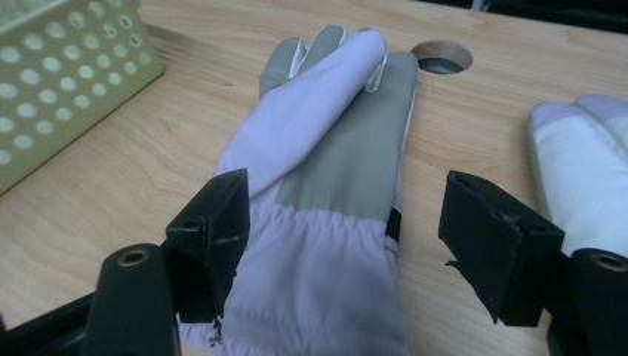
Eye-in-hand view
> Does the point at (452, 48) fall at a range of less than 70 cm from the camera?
Yes.
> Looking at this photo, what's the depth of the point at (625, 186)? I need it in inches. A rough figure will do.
Depth: 5 in.
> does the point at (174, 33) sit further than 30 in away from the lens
No.
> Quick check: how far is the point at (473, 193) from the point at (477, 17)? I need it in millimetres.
Looks like 288 mm.
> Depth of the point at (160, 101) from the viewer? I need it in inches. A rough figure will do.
10 in from the camera.
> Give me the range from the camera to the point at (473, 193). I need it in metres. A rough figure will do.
Somewhere near 0.08 m.
